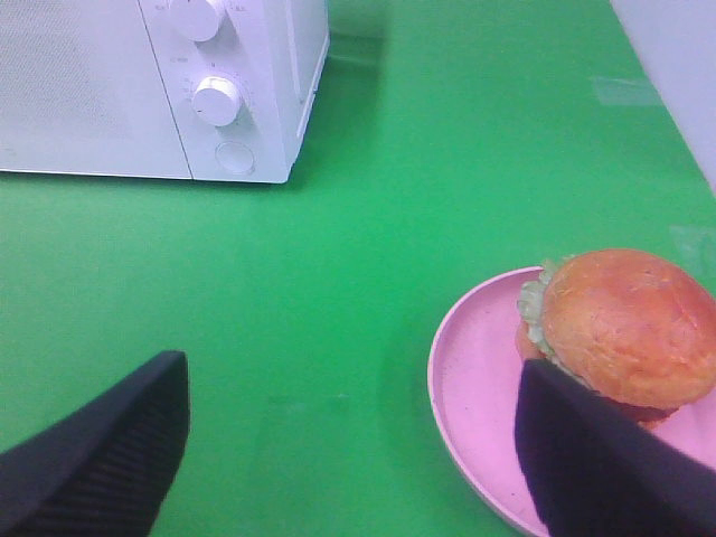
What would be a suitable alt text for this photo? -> A toy-like burger on a pink plate sits on a green surface, with a white appliance with knobs behind it.
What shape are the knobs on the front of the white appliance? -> Round
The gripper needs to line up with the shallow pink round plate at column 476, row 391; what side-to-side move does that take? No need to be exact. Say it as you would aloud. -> Eight centimetres to the right
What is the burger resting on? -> A pink plate
